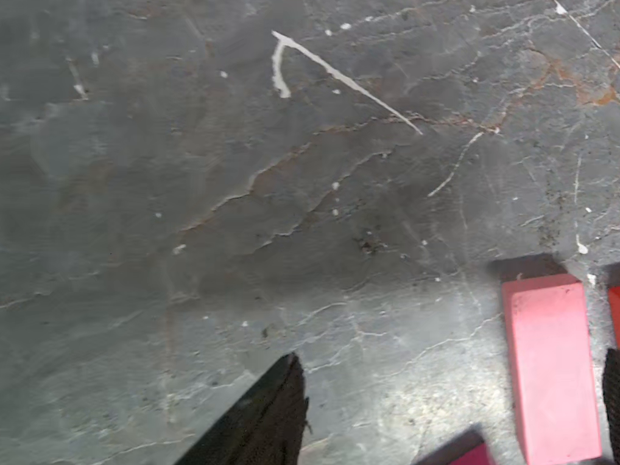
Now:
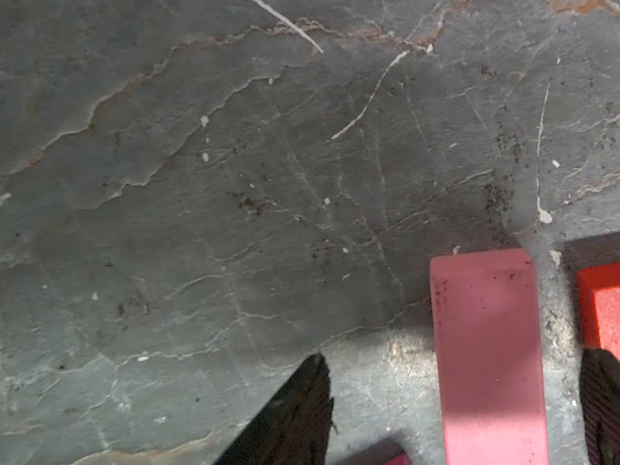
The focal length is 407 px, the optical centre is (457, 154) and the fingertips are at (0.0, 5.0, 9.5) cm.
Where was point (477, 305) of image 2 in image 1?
[537, 318]
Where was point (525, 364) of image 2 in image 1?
[577, 359]
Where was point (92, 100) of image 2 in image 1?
[253, 172]
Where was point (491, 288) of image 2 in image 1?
[547, 304]
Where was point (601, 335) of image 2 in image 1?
out of view
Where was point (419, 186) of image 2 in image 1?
[491, 229]
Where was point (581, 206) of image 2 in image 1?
[607, 240]
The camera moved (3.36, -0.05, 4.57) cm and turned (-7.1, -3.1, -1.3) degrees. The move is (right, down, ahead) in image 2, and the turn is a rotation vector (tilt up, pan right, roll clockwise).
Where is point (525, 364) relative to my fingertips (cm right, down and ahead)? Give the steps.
Same point in image 1: (577, 359)
Lens distortion: small
Without the rotation = (577, 359) rotated by (7.1, 3.1, 1.3) degrees = (590, 305)
Disparity in x = 590 − 525 = 65 px
Pixels from centre = 590 − 457 = 133 px
Depth = (focal length × move right − pixels from centre × move ahead) ÷ disparity = (407 × 3.36 − 133 × 4.57) ÷ 65 = (1367.52 − 607.81) ÷ 65 = 759.71 ÷ 65 = 11.7 cm
Right of the camera ≈ 1.9 cm
Down from the camera ≈ 5.6 cm
Offset = (right, down, depth) − fingertips = (1.9, 5.6, 11.7) − (0.0, 5.0, 9.5) = (1.9, 0.6, 2.2) cm
Would closing now pinch that exact spot? no
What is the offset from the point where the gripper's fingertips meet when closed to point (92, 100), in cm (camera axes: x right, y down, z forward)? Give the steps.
Same point in image 1: (253, 172)
Lens distortion: small
Without the rotation = (253, 172) rotated by (7.1, 3.1, 1.3) degrees = (280, 117)
Disparity in x = 280 − 92 = 188 px
Pixels from centre = 280 − 457 = -177 px
Depth = (focal length × move right − pixels from centre × move ahead) ÷ disparity = (407 × 3.36 − (-177) × 4.57) ÷ 188 = (1367.52 − (-808.89)) ÷ 188 = 2176.41 ÷ 188 = 11.6 cm
Right of the camera = (x − centre x) × depth ÷ focal length = (92 − 457) × 11.6 ÷ 407 = -10.4 cm
Down from the camera = (y − centre y) × depth ÷ focal length = (100 − 154) × 11.6 ÷ 407 = -1.5 cm
Offset = (right, down, depth) − fingertips = (-10.4, -1.5, 11.6) − (0.0, 5.0, 9.5) = (-10.4, -6.5, 2.1) cm
Would closing now pinch that exact spot? no
